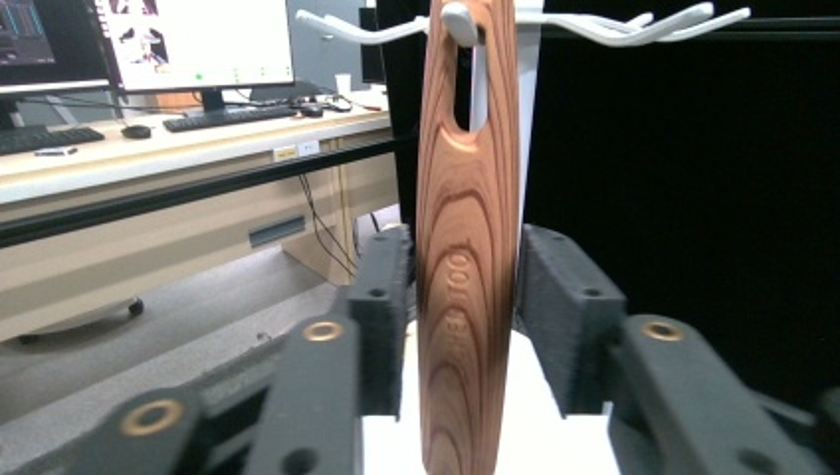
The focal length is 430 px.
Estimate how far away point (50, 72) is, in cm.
125.0
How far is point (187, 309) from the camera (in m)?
1.71
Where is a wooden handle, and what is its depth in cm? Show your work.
Pixel: (466, 246)
Opposite edges: (417, 236), (518, 238)
Size in pixels = sqrt((518 - 417)^2 + (238 - 236)^2) = 101 px
Actual size ≈ 2.3 cm
Depth = focal length * actual size / size in pixels = 430 * 2.3 / 101 = 9.8 cm
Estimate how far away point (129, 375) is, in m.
1.40
